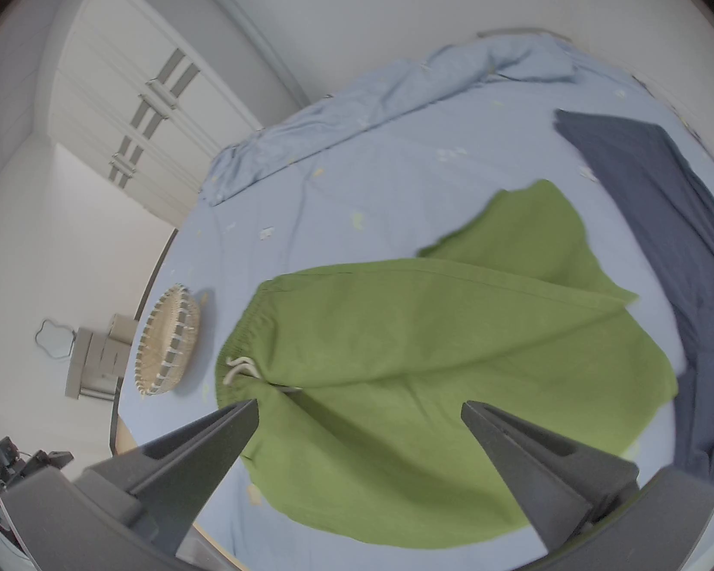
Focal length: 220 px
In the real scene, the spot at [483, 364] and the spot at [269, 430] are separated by 9 in, point to point.
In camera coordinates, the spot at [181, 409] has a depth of 14 in.
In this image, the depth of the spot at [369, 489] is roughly 5 in.
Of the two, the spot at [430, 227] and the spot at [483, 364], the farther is the spot at [430, 227].
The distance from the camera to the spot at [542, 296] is 6 in.
